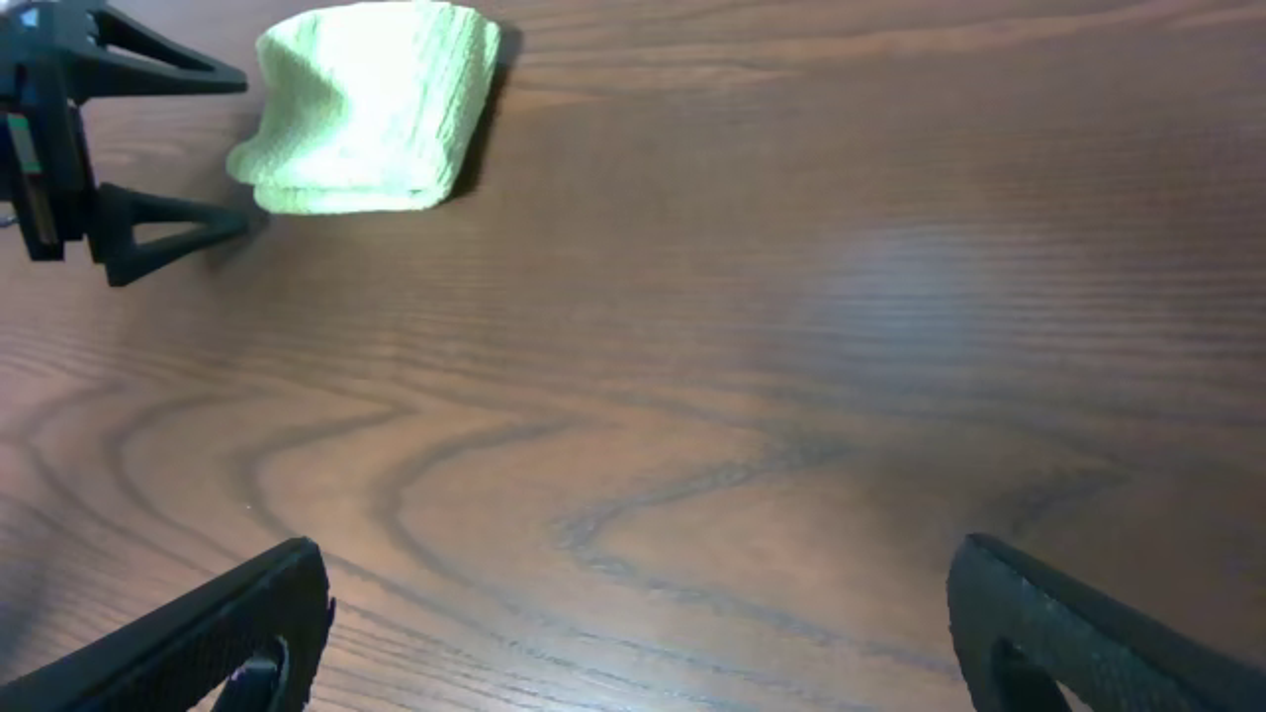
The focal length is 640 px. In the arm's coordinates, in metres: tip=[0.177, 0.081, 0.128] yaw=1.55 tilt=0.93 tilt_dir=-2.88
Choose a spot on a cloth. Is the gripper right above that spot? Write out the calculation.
Cloth: at (376, 68)
Going straight down, the gripper lands at: (774, 630)
Gap right in the image ≈ -0.188 m
Gap up in the image ≈ 0.287 m
Image right, in the arm's axes = (cos(yaw), sin(yaw)) = (cos(1.55), sin(1.55)) = (0.021, 1.000)
Image up, in the arm's axes = (-sin(yaw), cos(yaw)) = (-1.000, 0.021)
Move = gap right * image right + gap up * image up = -0.188 * (0.021, 1.000) + 0.287 * (-1.000, 0.021) = (-0.291, -0.182) m
Target = tip + move = (0.177, 0.081) + (-0.291, -0.182) = (-0.114, -0.101) m
Length of the move = sqrt((-0.291)^2 + (-0.182)^2) = 0.343 m
Lined up (within 0.02 m)? 0.343 >= 0.02, so no
